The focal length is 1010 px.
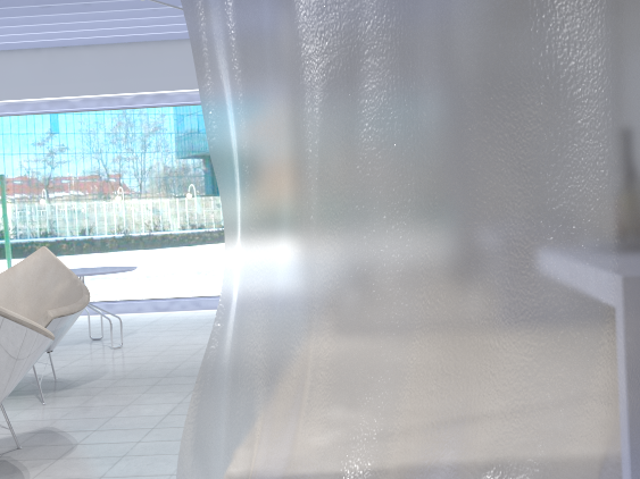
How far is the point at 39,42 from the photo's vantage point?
360 inches

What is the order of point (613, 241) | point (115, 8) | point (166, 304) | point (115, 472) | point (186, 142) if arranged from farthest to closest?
point (186, 142) → point (166, 304) → point (115, 8) → point (115, 472) → point (613, 241)

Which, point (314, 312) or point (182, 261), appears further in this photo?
point (182, 261)

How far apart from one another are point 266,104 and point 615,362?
75 centimetres

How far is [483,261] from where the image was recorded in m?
1.79

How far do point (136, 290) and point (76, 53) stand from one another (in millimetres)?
2903

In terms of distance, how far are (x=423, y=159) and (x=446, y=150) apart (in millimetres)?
44

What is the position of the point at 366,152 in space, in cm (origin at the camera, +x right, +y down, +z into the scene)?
(8, -15, 179)

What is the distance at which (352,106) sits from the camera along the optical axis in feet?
5.87

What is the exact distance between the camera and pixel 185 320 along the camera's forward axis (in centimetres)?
845

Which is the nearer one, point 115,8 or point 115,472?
point 115,472

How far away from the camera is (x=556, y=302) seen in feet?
5.82

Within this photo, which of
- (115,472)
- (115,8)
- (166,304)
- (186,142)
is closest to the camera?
(115,472)

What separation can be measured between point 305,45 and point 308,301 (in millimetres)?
458

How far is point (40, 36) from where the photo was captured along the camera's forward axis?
8.77 metres

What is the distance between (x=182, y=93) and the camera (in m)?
9.23

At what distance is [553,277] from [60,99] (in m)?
8.15

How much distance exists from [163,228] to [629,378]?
31.1 ft

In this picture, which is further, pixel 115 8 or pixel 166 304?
pixel 166 304

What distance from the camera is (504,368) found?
1.81 metres

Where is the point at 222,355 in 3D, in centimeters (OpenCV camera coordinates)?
(-18, 21, 186)

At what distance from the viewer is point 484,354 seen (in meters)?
1.80

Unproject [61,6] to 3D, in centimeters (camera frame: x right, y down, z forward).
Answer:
(-195, -177, 769)
